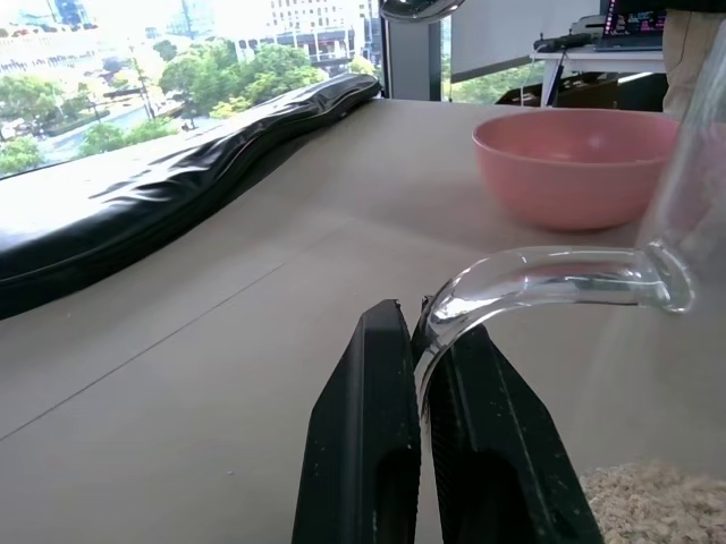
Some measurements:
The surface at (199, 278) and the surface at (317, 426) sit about 21.3cm from each other.
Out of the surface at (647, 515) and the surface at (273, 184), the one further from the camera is the surface at (273, 184).
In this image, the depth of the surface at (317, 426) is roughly 6.4cm.
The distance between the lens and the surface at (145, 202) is 29.1cm.
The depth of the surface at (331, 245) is 27.9cm.
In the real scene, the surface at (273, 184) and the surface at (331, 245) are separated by 12.2cm, point to point.
